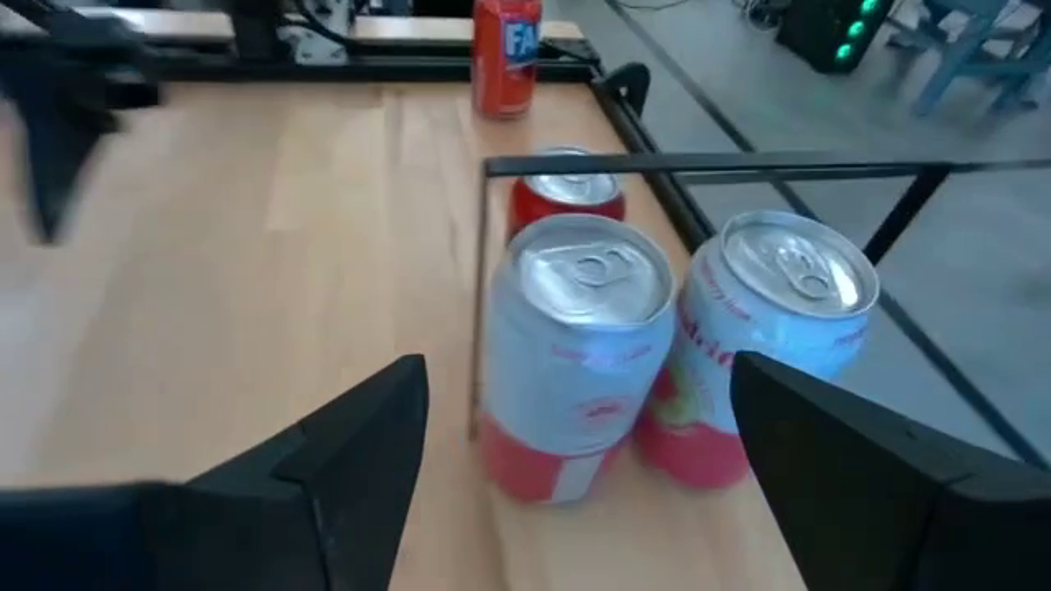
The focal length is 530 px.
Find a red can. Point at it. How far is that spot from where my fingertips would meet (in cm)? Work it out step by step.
Where the fingertips would meet: pixel (572, 386), depth ≈ 10.9 cm
Red can: pixel (504, 51), depth ≈ 50.0 cm
Forward = object depth - fingertip depth = 50.0 - 10.9 = 39.1 cm
Right of the fingertips ≈ -2.6 cm
Down from the fingertips ≈ -25.0 cm
Total distance = √(forward² + right² + down²) = √(39.1² + (-2.6)² + (-25.0)²) = 46.5 cm
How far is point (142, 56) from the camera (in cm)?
25.7
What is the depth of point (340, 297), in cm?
36.7
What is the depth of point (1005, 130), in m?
2.546
